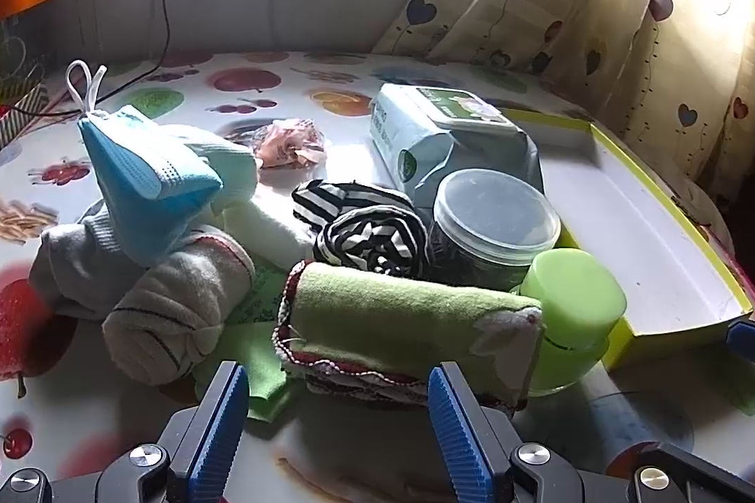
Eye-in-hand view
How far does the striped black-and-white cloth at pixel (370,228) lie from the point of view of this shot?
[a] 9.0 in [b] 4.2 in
a
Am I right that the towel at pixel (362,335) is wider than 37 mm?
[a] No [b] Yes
b
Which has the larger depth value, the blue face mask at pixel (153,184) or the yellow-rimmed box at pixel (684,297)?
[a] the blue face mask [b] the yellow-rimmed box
b
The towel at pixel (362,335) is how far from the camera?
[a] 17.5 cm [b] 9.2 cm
a
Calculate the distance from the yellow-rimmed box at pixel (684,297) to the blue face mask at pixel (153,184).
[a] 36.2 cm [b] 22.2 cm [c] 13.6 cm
a
